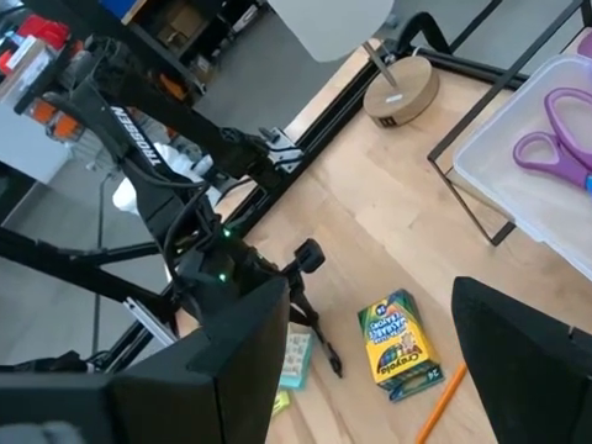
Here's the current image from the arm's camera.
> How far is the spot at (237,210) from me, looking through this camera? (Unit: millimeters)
883 millimeters
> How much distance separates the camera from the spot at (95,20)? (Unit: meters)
3.664 meters
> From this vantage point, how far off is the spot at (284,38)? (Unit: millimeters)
3617 millimeters
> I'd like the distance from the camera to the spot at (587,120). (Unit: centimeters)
29.7 centimeters
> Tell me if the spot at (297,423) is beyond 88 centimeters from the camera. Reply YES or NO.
NO
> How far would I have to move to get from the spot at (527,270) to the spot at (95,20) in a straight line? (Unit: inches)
166.7 inches
